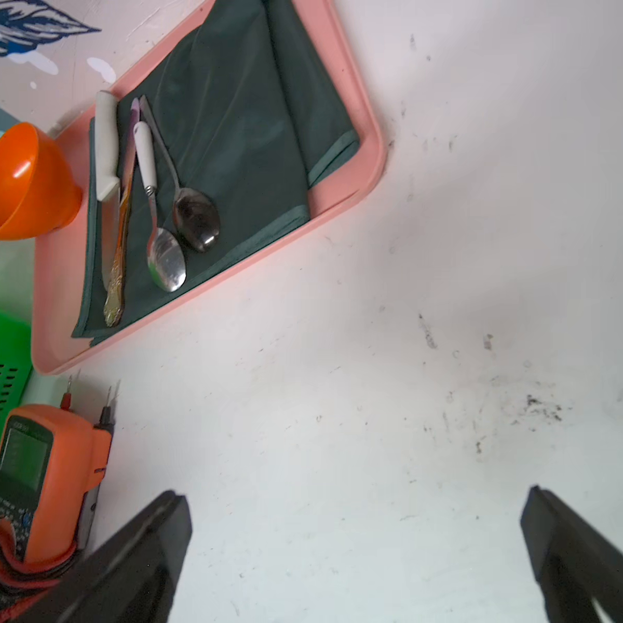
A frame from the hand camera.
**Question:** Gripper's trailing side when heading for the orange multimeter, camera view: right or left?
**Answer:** right

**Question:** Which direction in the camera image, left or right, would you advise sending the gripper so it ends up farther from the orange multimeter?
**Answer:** right

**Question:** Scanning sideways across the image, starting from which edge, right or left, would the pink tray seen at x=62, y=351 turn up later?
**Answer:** right

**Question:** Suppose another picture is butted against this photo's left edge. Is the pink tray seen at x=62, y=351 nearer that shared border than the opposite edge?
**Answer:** yes

